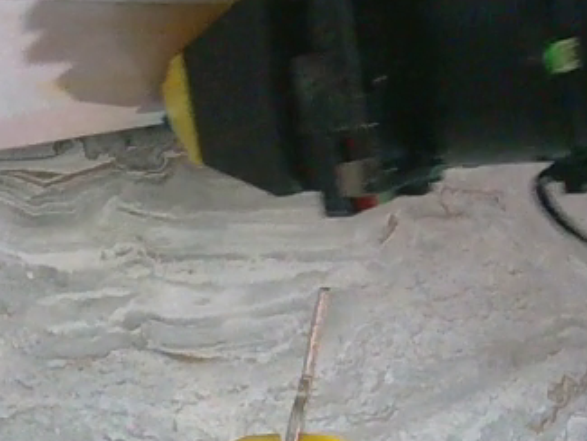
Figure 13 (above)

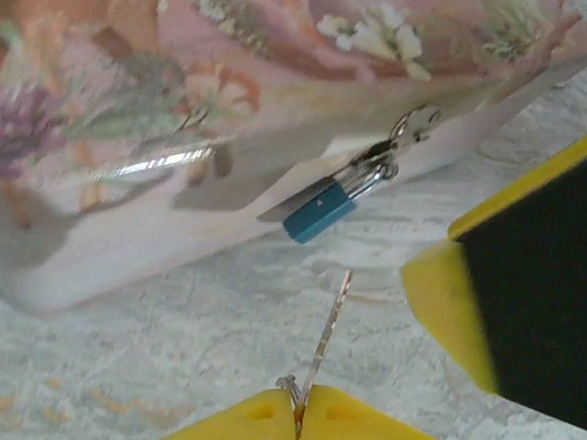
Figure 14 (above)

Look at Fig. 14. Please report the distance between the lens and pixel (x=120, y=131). 4 inches
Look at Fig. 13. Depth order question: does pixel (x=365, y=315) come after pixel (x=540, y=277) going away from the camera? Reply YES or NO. NO
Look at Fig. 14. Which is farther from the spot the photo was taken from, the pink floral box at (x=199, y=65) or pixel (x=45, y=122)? the pink floral box at (x=199, y=65)
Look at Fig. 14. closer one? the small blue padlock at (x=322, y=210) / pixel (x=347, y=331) the small blue padlock at (x=322, y=210)
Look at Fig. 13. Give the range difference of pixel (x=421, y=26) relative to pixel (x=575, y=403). -7 inches
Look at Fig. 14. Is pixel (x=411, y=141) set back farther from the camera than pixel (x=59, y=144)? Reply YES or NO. YES
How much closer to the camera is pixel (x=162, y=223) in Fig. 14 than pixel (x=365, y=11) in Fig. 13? 2 inches
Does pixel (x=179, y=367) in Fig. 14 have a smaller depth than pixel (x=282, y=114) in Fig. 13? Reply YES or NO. YES
